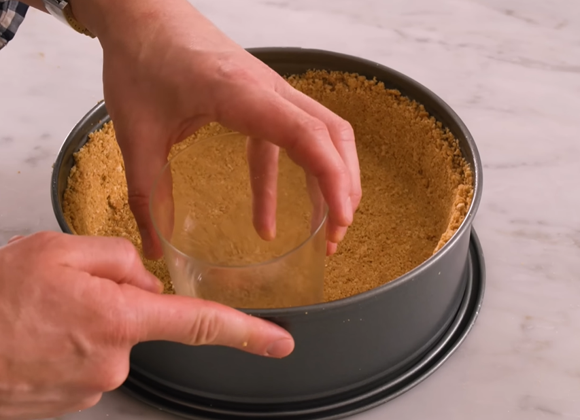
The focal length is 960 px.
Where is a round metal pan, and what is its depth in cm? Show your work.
Location: (327, 327)
Edges: (191, 398), (476, 157)
Size in pixels = sqrt((476 - 191)^2 + (398 - 157)^2) = 373 px
Real size ≈ 19.0 cm
Depth = focal length * real size / size in pixels = 960 * 19.0 / 373 = 48.9 cm
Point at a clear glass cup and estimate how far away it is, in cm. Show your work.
Location: (234, 225)
Edges: (163, 168), (322, 291)
Size in pixels = sqrt((322 - 163)^2 + (291 - 168)^2) = 201 px
Real size ≈ 10.7 cm
Depth = focal length * real size / size in pixels = 960 * 10.7 / 201 = 51.1 cm
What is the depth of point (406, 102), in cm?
58.6
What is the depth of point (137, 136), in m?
0.481
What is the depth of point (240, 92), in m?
0.465
